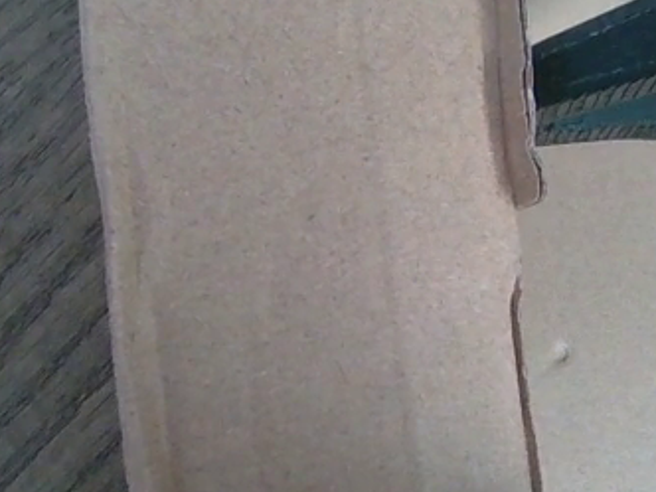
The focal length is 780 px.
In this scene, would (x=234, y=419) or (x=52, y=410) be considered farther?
(x=52, y=410)

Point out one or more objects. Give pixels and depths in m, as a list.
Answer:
- tall wall panel [311, 313]: 0.081 m

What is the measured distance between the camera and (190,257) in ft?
0.258

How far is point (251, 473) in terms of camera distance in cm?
7.4

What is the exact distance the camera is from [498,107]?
93 mm

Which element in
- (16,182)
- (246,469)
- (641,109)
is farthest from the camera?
(16,182)

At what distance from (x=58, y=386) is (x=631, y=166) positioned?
163mm

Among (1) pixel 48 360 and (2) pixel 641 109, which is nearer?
(2) pixel 641 109

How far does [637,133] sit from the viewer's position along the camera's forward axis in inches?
4.88

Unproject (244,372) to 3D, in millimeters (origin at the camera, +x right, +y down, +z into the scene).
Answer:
(-8, 13, 77)

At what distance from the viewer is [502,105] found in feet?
0.306

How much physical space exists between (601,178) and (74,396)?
15.0cm

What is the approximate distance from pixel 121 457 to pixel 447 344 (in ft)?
0.397

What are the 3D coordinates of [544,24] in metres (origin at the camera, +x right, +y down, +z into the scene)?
(0.058, -0.059, 0.207)

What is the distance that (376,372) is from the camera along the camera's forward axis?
0.266 ft

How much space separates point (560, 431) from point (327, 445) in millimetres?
158

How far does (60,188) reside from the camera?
17.4cm

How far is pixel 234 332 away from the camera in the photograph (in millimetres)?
78
